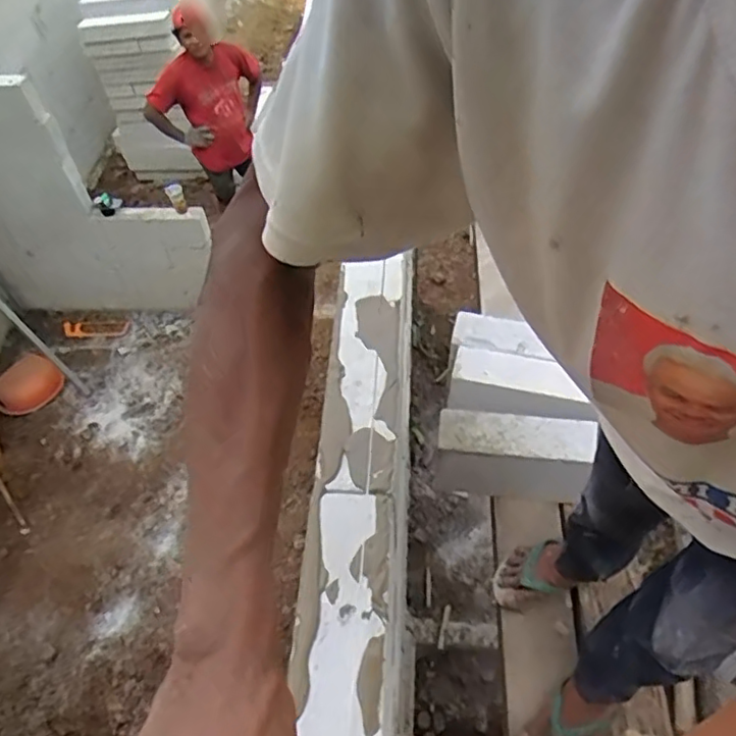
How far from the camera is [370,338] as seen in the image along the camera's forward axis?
36.27 inches

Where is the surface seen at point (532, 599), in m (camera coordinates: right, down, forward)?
(0.344, 0.485, 1.315)

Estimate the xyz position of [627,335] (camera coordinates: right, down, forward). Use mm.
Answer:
(121, -15, 294)

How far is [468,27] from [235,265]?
0.680 feet

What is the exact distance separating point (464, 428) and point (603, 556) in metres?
0.369

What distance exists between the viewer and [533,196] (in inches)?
11.03

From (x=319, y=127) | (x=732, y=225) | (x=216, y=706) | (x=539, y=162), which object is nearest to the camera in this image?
(x=732, y=225)

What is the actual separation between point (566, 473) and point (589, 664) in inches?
17.20

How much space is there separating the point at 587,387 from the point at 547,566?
3.513 ft

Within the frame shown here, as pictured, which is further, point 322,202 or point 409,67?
point 322,202

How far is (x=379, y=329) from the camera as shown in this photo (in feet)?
3.054

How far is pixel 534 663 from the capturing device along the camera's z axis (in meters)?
1.260

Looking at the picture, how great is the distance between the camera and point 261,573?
36.5 cm

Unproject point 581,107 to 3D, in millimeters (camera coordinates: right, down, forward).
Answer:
(80, -98, 236)

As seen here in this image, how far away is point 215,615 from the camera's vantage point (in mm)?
355

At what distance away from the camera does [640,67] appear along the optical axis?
218mm

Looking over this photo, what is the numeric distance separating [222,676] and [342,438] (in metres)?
0.479

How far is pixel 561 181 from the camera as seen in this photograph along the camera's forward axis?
0.266 metres

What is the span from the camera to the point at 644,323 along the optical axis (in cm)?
28.0

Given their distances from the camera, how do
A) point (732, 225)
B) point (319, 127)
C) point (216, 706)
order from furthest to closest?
point (216, 706)
point (319, 127)
point (732, 225)

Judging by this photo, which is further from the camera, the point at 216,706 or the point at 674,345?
the point at 216,706

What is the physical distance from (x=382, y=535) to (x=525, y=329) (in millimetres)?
923
